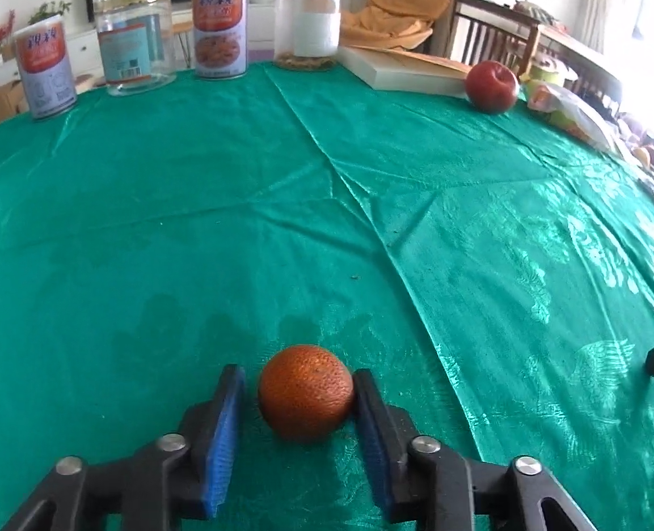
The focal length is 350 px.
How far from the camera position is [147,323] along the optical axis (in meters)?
0.133

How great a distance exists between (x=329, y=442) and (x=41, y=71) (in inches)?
16.92

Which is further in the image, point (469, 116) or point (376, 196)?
point (469, 116)

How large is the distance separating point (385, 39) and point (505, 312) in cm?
176.1

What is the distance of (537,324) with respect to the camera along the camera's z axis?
0.517 feet

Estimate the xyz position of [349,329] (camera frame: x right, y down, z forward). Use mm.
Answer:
(10, 27, 144)

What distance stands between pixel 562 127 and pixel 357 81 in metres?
0.312

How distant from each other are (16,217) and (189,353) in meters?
0.177

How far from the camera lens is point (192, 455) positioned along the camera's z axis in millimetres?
70

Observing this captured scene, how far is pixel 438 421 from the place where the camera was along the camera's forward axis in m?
0.120

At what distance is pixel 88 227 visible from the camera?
0.167 m

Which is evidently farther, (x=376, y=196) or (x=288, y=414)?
(x=376, y=196)

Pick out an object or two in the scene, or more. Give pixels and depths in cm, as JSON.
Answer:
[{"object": "green tablecloth", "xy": [186, 253], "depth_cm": 16.2}, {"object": "orange", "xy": [305, 399], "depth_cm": 9.6}]

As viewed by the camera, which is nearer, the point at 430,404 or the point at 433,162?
the point at 430,404

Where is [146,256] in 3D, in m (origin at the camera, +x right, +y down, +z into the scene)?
(-0.090, -0.006, 0.158)

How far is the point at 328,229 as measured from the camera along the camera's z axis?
18.5 centimetres

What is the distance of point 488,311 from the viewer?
0.159 m

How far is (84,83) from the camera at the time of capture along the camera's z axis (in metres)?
1.678
